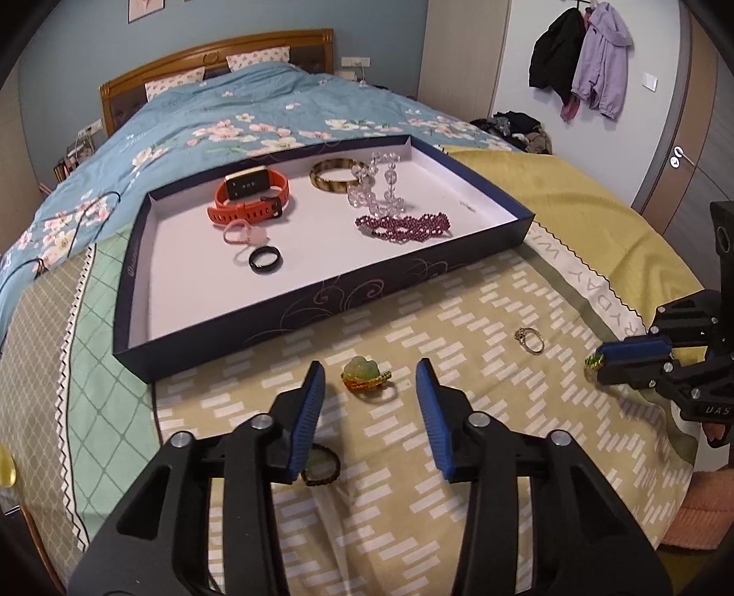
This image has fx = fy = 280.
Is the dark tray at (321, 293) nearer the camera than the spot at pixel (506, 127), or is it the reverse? dark tray at (321, 293)
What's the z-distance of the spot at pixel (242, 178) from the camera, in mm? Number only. 219
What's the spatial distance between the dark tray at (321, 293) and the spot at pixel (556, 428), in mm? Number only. 147
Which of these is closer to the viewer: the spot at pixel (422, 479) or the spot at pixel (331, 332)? spot at pixel (422, 479)
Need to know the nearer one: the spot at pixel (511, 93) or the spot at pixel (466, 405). spot at pixel (466, 405)
